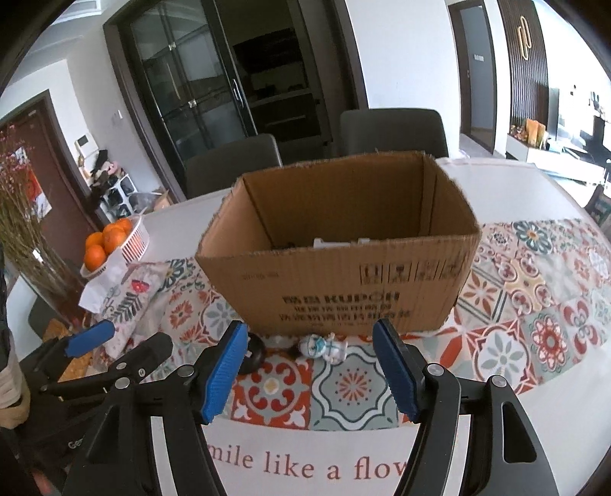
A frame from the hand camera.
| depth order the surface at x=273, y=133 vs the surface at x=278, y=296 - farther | The surface at x=273, y=133. |
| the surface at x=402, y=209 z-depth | 288 mm. |
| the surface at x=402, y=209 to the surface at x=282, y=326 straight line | 210 mm. |
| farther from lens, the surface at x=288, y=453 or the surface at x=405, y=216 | The surface at x=405, y=216. |
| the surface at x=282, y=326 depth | 259 mm. |
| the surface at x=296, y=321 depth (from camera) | 245 mm. |
